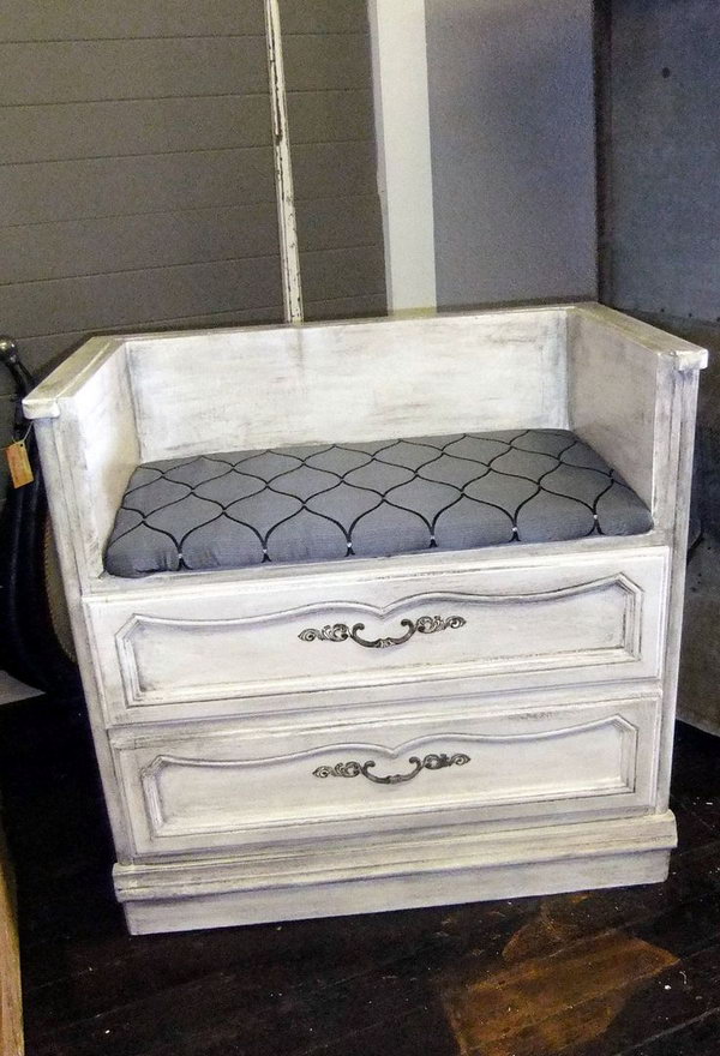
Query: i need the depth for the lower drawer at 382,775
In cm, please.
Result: 208cm.
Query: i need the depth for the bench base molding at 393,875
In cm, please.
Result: 212cm.
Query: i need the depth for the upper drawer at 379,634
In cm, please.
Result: 200cm.
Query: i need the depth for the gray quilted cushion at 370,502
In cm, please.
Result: 201cm.
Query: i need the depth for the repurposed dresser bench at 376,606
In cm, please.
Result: 198cm.
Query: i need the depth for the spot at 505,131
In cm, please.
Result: 265cm.
